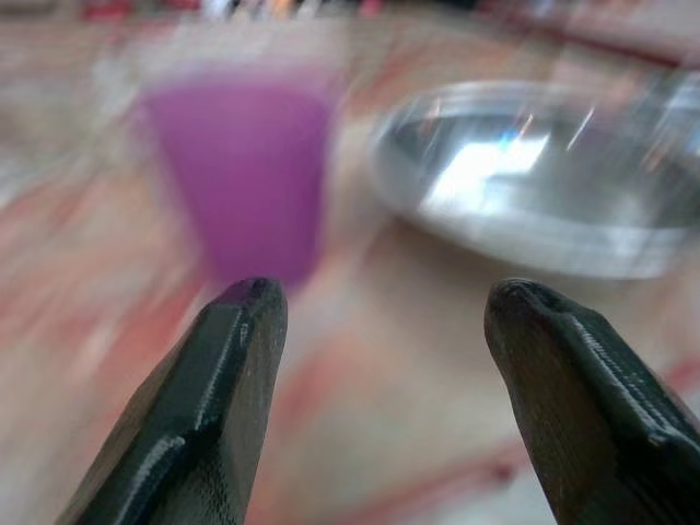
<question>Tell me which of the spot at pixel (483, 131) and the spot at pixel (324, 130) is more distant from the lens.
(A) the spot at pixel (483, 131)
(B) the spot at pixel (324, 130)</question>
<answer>A</answer>
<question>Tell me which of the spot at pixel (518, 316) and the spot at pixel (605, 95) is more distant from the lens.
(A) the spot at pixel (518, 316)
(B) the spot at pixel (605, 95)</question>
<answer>B</answer>
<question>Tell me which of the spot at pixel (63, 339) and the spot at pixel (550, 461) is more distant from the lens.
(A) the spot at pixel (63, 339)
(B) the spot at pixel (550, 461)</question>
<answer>A</answer>
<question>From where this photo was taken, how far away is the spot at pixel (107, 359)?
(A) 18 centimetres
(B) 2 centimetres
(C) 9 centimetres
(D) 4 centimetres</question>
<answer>A</answer>
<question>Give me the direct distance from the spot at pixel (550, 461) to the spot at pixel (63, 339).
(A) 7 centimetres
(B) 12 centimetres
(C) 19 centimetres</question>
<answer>C</answer>
